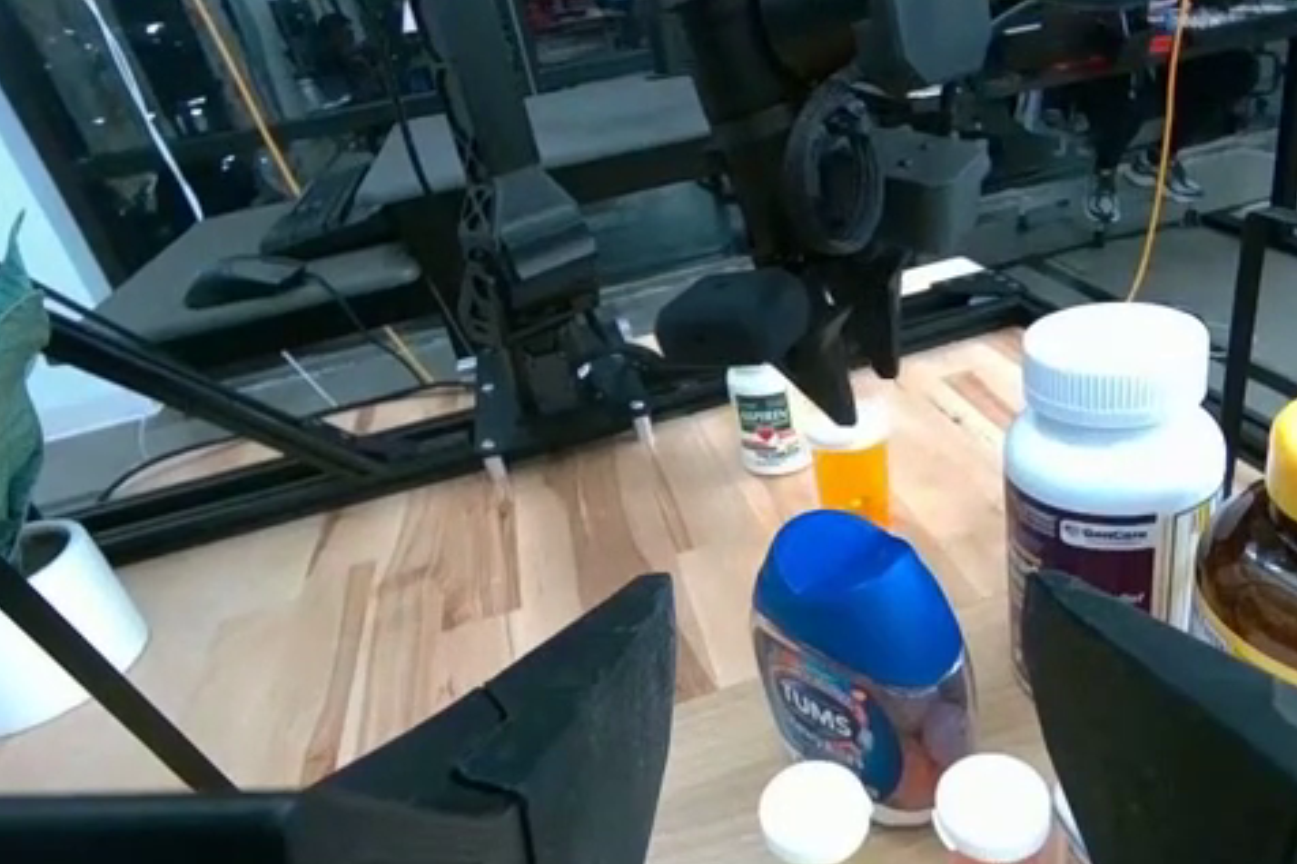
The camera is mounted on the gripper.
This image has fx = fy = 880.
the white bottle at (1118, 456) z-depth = 242 millimeters
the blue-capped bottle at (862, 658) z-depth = 231 millimeters
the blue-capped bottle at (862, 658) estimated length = 96 millimeters
